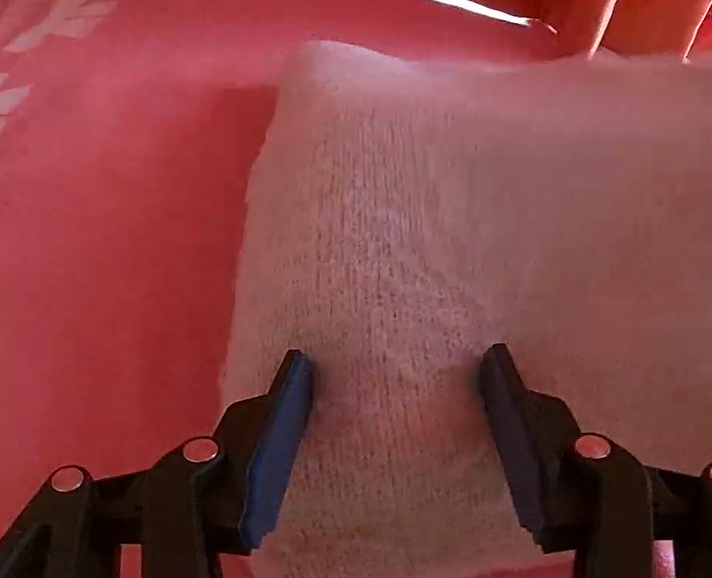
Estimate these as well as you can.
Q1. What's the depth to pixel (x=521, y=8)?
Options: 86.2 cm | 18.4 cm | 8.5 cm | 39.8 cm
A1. 39.8 cm

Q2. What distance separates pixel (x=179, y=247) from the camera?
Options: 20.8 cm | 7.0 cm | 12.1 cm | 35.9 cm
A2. 20.8 cm

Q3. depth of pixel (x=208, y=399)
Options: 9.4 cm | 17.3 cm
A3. 17.3 cm

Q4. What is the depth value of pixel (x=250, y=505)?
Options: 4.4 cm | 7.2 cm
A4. 7.2 cm

